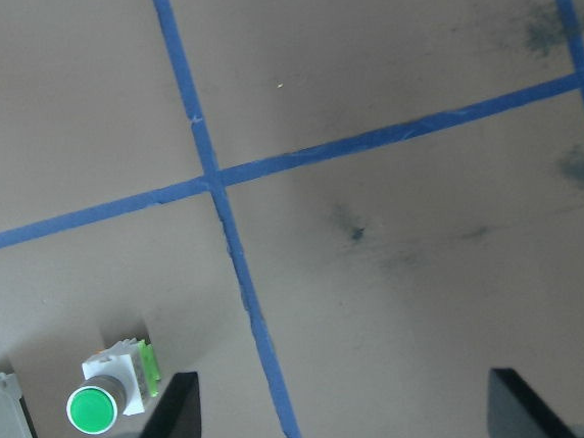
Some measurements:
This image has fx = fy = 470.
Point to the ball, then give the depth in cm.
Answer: I can't answer that: there isn't a ball in the photo.
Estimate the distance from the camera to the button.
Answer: around 25.8 cm
